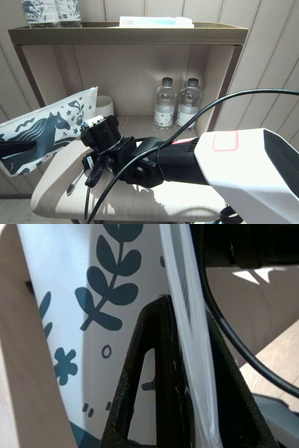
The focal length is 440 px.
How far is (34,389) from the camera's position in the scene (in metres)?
0.290

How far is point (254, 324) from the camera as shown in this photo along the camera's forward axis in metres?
0.344

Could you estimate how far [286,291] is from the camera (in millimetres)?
362

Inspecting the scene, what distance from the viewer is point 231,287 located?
1.140 ft

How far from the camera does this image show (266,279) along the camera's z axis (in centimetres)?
35.9

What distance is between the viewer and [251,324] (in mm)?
343

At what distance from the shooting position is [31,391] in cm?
28.9

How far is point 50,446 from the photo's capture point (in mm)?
280
